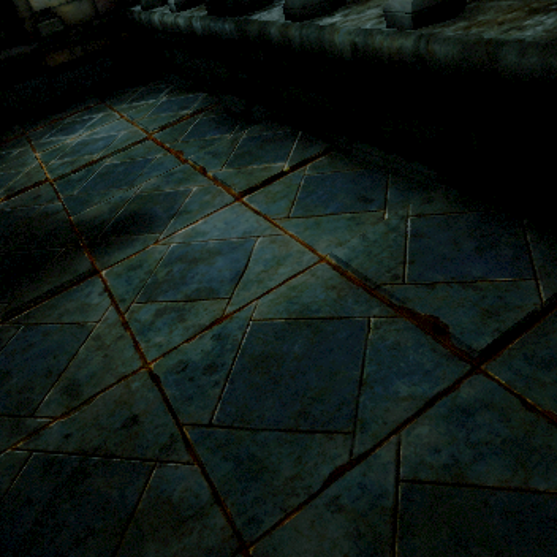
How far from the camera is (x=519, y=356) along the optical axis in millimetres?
1833

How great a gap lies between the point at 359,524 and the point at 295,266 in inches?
51.1

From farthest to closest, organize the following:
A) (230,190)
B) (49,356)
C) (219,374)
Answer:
(230,190)
(49,356)
(219,374)

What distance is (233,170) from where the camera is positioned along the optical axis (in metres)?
3.57

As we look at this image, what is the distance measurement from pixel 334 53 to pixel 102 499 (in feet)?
7.93

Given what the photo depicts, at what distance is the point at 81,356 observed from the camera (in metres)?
2.46

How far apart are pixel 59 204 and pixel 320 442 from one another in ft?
10.2

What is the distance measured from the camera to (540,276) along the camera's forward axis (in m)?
2.05

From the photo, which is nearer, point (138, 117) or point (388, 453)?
point (388, 453)

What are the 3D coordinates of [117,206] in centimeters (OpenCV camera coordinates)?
(-117, -53, 367)

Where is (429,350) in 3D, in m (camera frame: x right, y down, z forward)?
(0.57, 0.27, 1.96)

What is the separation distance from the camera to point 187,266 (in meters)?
2.82

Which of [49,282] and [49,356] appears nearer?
[49,356]

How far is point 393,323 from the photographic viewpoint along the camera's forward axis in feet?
6.91

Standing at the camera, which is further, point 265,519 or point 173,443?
point 173,443

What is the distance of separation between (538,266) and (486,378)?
0.60m

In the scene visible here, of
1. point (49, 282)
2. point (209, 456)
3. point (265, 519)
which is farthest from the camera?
point (49, 282)

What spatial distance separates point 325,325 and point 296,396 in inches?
14.6

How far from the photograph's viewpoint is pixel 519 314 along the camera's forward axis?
1.93 metres

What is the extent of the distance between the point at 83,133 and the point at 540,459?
519 cm

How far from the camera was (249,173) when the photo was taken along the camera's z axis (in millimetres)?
3469

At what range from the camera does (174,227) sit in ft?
10.5

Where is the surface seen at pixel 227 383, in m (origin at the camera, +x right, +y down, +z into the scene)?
(-0.21, 0.42, 2.09)
